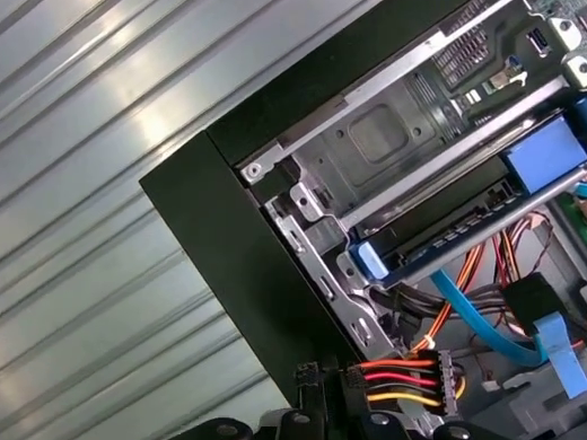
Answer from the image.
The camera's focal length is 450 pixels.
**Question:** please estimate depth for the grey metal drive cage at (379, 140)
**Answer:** 340 mm

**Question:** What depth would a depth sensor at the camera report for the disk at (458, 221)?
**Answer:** 193 mm

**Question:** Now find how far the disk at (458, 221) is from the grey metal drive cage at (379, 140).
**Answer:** 159 mm

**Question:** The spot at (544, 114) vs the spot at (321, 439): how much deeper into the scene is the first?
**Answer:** 87 mm

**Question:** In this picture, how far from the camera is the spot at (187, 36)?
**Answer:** 352 mm

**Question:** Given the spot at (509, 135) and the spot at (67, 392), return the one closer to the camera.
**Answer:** the spot at (509, 135)

